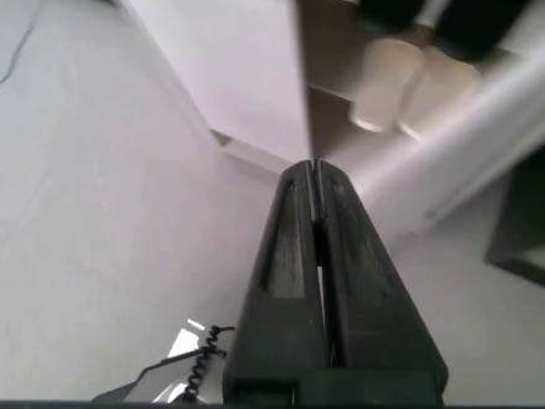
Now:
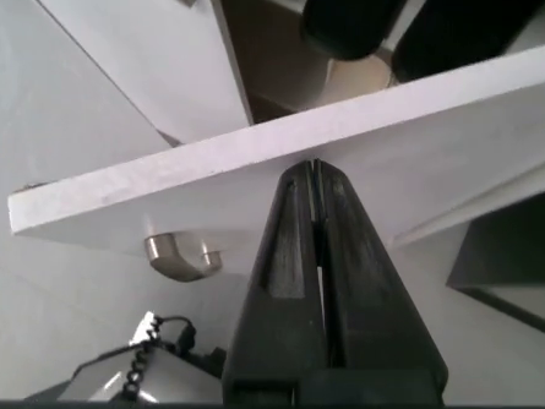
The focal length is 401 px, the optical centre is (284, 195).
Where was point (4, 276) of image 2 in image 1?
[74, 269]
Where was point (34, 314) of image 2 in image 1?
[102, 302]
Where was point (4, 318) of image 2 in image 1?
[75, 308]
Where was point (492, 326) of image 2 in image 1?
[529, 297]
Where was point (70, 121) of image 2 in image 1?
[130, 128]
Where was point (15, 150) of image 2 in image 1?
[82, 156]
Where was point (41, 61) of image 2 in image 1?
[102, 78]
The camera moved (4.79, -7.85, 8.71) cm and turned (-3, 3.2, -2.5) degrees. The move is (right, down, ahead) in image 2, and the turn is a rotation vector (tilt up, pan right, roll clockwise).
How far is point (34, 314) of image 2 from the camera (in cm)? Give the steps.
Match in image 1: (102, 302)
Lens distortion: small
With the camera's turn undone = (102, 302) rotated by (3, -3.2, 2.5) degrees = (73, 274)
Parallax in y = 274 - 314 = -40 px
Pixels from centre = 274 - 195 = 79 px
Depth = (focal length × move down - pixels from centre × move ahead) / parallax = (401 × (-7.85) - 79 × 8.71) / (-40) = (-3147.85 - 688.09) / (-40) = -3835.94 / (-40) = 95.9 cm
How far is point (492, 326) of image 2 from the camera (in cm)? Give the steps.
Match in image 1: (529, 297)
Lens distortion: small
With the camera's turn undone = (529, 297) rotated by (3, -3.2, 2.5) degrees = (493, 282)
Parallax in y = 282 - 326 = -44 px
Pixels from centre = 282 - 195 = 87 px
Depth = (focal length × move down - pixels from centre × move ahead) / parallax = (401 × (-7.85) - 87 × 8.71) / (-44) = (-3147.85 - 757.77) / (-44) = -3905.62 / (-44) = 88.8 cm
